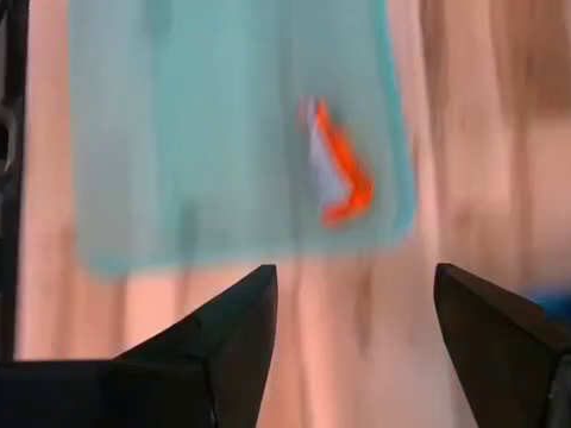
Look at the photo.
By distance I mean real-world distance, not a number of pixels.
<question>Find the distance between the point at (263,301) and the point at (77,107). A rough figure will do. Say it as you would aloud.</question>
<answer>thirty centimetres</answer>
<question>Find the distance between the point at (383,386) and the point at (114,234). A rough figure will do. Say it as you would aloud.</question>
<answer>twenty-two centimetres</answer>
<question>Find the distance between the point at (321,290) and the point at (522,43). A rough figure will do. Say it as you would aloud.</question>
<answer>twenty centimetres</answer>
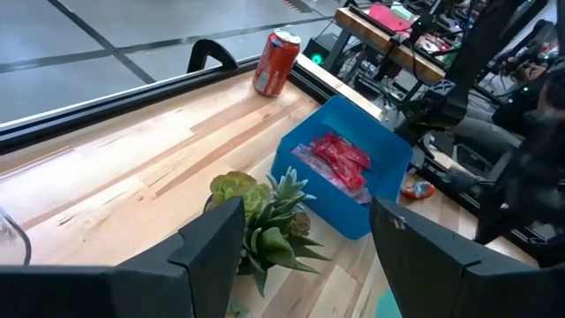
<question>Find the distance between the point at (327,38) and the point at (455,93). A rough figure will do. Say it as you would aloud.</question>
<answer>one hundred eighty-one centimetres</answer>
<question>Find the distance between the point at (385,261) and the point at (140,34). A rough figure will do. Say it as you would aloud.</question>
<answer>two hundred sixty-two centimetres</answer>
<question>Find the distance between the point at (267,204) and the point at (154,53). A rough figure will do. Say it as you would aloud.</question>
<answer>two hundred twenty-two centimetres</answer>
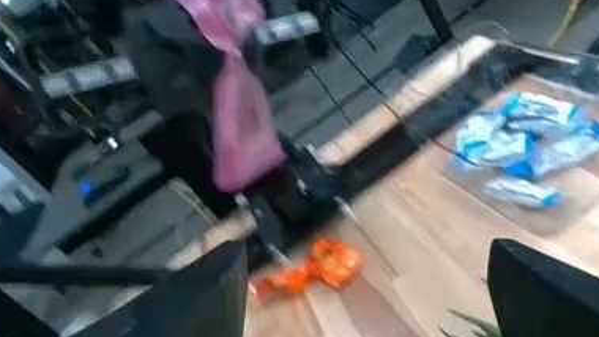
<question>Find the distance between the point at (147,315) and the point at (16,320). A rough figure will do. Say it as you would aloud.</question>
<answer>sixty-seven centimetres</answer>
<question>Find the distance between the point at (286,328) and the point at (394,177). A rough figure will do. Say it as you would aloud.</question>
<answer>twenty-four centimetres</answer>
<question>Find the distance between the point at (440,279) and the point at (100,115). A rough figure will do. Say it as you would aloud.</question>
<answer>thirty-five centimetres</answer>
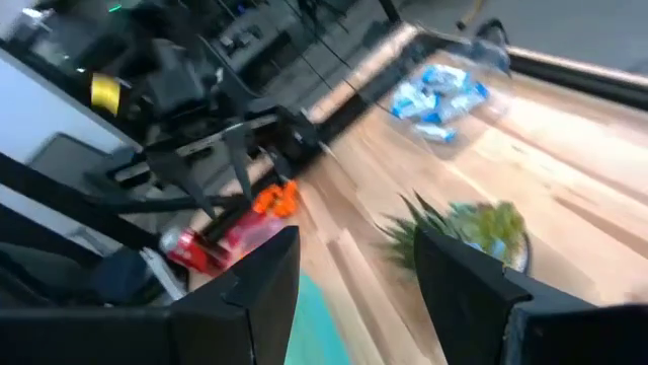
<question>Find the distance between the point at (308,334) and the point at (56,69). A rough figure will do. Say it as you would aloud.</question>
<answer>three hundred fifty centimetres</answer>
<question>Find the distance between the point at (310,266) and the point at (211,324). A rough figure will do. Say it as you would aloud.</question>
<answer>fifty centimetres</answer>
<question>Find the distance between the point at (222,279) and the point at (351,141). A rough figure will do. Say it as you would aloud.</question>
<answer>sixty-one centimetres</answer>
